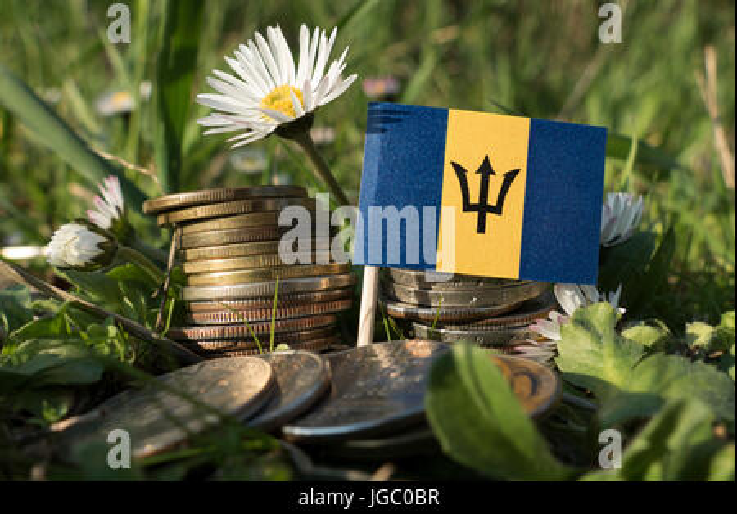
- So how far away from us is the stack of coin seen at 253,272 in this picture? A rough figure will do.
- Around 0.14 meters.
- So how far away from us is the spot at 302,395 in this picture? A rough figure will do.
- Around 0.12 meters.
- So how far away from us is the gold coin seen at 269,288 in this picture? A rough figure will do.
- Around 0.14 meters.
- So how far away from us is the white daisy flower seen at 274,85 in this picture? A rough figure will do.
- Around 0.15 meters.
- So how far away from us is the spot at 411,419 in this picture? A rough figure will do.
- Around 0.11 meters.
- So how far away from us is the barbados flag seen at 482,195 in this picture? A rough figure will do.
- Around 0.14 meters.
